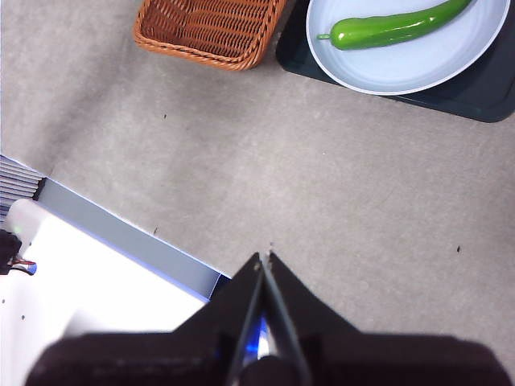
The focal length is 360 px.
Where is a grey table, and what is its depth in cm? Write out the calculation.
Position in the image: (346, 185)
Opposite edges: (229, 274), (300, 76)
Size in pixels = sqrt((300 - 229)**2 + (274 - 76)**2) = 210 px
True size ~ 24.8 cm
Depth = focal length * true size / size in pixels = 360 * 24.8 / 210 = 42.5 cm
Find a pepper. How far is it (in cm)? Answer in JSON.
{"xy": [392, 30], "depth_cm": 37.3}
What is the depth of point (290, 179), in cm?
41.4
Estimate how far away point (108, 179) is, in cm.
51.0
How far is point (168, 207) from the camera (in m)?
0.466
